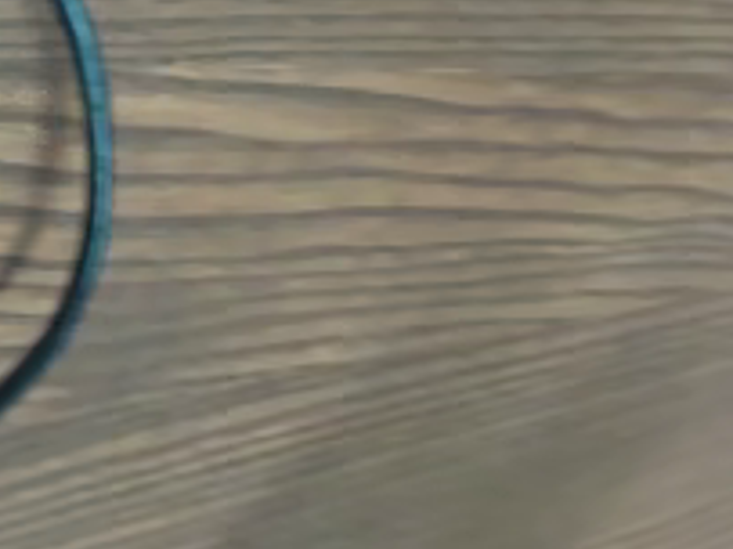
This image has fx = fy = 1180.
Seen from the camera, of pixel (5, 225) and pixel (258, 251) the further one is pixel (258, 251).
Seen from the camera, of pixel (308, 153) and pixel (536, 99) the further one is pixel (536, 99).
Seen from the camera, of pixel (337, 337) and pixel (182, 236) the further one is pixel (337, 337).
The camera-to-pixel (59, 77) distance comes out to 8.0 inches.
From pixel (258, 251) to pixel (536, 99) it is 3.6 inches.
